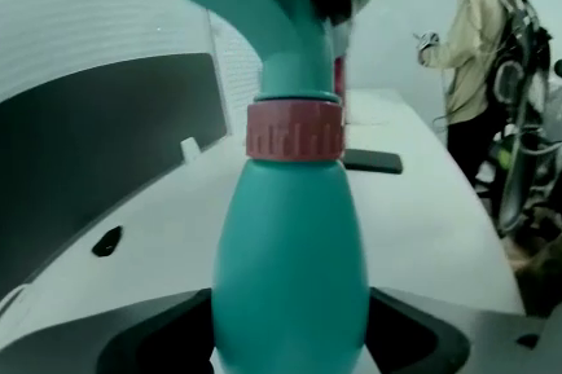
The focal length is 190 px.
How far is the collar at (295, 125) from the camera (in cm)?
5.5
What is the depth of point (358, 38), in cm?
115.4
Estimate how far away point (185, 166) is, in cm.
43.0
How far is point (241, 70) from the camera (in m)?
0.63
